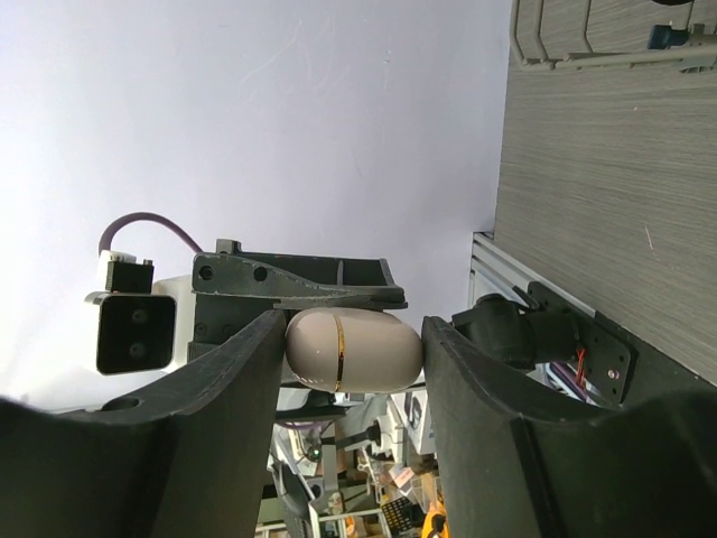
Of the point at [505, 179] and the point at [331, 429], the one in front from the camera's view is the point at [505, 179].
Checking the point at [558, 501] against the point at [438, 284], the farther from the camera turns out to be the point at [438, 284].
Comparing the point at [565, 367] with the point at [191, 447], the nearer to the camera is the point at [191, 447].
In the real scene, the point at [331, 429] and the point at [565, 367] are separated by 47.5 centimeters, point to point.
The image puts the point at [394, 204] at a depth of 75.8 centimeters.
